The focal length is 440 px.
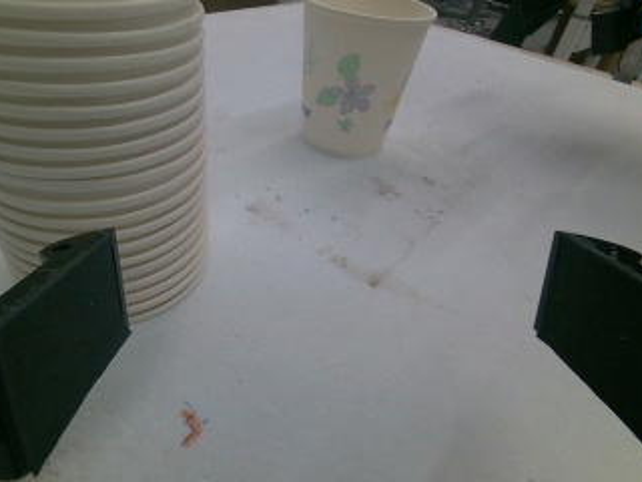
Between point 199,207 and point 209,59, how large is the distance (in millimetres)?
270

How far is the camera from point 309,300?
0.171 metres

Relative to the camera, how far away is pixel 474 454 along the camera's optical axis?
133mm

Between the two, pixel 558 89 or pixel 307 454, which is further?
pixel 558 89

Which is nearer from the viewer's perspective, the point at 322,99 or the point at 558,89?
the point at 322,99

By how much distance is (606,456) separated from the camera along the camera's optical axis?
141 millimetres

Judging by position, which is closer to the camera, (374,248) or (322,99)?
(374,248)

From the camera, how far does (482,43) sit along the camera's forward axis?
1.862ft

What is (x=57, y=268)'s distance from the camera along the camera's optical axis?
0.224ft

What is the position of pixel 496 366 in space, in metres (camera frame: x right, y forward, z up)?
(0.063, 0.161, -0.045)

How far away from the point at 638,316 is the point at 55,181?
0.132 m

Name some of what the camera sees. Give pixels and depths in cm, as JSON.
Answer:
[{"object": "single cup", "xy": [358, 85], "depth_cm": 23.6}]

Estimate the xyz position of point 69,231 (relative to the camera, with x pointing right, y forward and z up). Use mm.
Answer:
(-73, 121, 3)

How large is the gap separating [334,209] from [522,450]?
0.425ft

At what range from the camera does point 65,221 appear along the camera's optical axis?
0.119 m

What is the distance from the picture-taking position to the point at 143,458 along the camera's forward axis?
115mm

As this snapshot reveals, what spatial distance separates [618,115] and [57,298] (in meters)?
0.486

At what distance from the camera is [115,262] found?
0.084 metres
